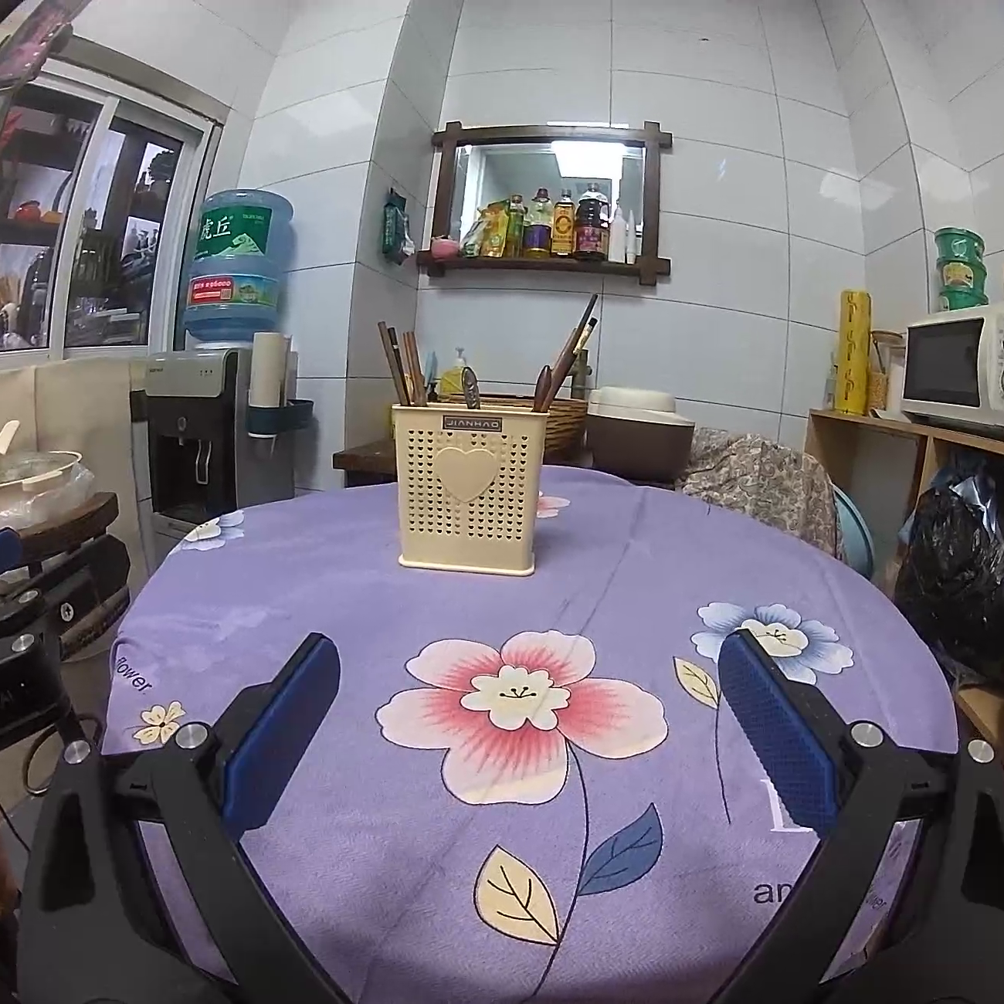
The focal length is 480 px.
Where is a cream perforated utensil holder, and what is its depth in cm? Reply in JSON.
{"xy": [466, 469], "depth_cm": 42.4}
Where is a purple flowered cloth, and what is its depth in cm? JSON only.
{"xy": [530, 799], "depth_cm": 19.1}
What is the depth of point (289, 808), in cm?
16.3
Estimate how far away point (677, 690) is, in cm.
28.1
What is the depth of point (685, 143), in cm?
115.7
